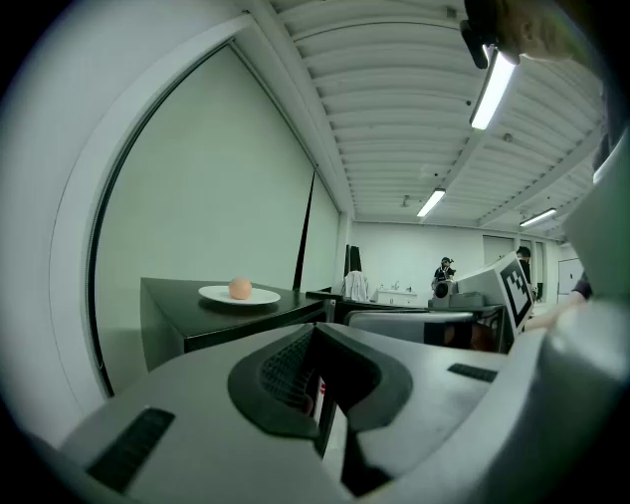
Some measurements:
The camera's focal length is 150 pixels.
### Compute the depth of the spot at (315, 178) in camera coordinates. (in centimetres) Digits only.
201.2

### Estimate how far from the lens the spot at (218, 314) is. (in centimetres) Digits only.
17.8

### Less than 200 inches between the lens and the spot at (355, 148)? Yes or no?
Yes

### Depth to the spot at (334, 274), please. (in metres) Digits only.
3.410

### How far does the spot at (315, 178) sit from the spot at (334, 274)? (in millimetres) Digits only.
2139

